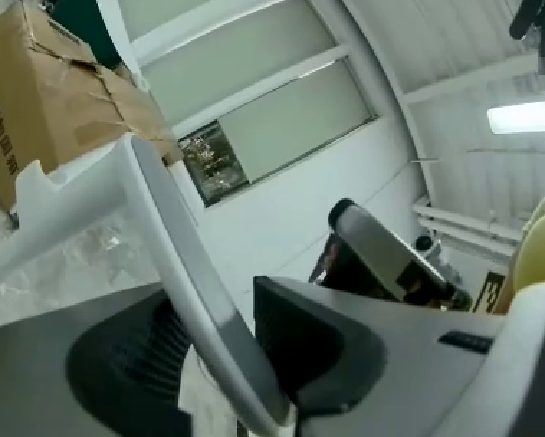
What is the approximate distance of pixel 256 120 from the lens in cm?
193.5

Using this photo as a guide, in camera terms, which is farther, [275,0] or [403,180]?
[403,180]

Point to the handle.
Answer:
(193, 253)

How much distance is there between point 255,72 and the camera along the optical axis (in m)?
1.786

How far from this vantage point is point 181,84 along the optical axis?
1.652 metres

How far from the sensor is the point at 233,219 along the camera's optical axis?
78.74 inches

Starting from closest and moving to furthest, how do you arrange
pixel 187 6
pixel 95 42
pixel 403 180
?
1. pixel 95 42
2. pixel 187 6
3. pixel 403 180

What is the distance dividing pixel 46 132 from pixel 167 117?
1575mm

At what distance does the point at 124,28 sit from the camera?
4.008 ft

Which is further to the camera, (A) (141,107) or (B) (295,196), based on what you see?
(B) (295,196)

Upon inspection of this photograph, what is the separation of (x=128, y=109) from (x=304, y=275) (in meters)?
2.132

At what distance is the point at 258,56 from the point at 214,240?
6.058 ft

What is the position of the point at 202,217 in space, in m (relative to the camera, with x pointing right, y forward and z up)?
(-0.637, 1.927, -0.006)

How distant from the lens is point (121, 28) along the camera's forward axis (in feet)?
3.760

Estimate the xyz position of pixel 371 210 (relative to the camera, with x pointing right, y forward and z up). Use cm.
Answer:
(103.1, 228.3, 5.9)

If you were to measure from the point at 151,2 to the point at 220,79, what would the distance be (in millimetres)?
1213

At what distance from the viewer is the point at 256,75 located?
1797mm

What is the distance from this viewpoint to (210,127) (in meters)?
1.855
